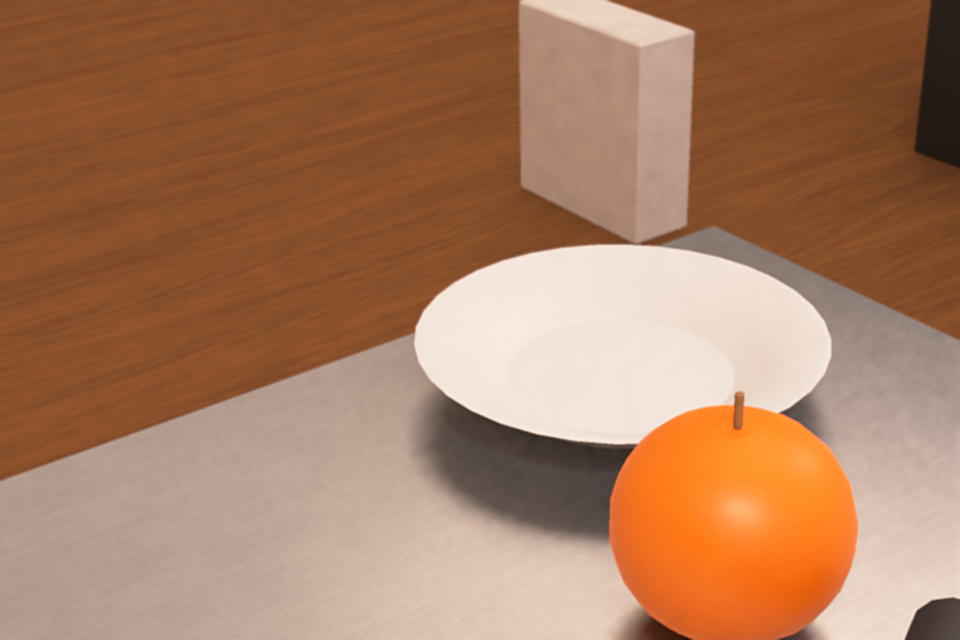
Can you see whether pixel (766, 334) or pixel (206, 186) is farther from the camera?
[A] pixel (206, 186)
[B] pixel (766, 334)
A
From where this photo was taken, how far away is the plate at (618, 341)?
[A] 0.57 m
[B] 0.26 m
A
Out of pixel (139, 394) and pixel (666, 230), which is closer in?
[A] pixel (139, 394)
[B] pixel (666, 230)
A
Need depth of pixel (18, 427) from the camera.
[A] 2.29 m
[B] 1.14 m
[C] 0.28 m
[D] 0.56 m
A
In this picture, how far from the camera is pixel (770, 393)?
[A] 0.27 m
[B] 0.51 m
B
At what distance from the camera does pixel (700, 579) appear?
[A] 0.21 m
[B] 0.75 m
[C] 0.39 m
C
